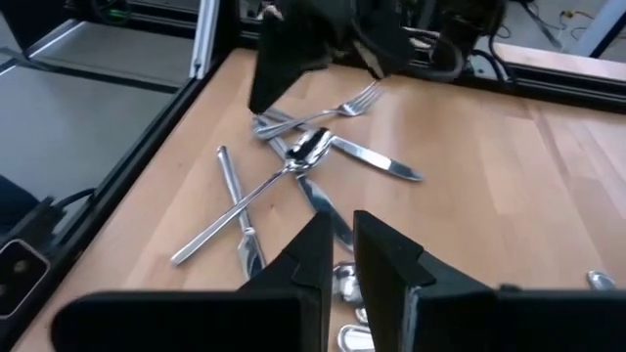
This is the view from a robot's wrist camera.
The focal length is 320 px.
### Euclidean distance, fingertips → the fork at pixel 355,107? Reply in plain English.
Straight-line range from the fingertips to the fork at pixel 355,107: 352 mm.

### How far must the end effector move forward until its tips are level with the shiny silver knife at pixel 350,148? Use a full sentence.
Ignoring sideways offset, the shiny silver knife at pixel 350,148 is ahead of the fingertips along the gripper's pointing direction by 268 mm.

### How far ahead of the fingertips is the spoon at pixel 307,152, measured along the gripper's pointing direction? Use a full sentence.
To be level with the spoon at pixel 307,152, the gripper must still advance 249 mm.

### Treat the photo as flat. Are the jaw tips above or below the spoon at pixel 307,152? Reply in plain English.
The jaw tips appear below the spoon at pixel 307,152 in the photo.

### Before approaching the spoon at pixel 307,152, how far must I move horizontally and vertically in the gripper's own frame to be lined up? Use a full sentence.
It's 17 mm to the left and 47 mm down in the gripper's frame.

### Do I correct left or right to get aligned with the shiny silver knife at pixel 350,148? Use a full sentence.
In this image, the shiny silver knife at pixel 350,148 sits on the gripper's right.

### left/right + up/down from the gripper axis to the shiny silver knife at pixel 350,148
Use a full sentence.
Move the gripper 34 mm to the right and 48 mm down.

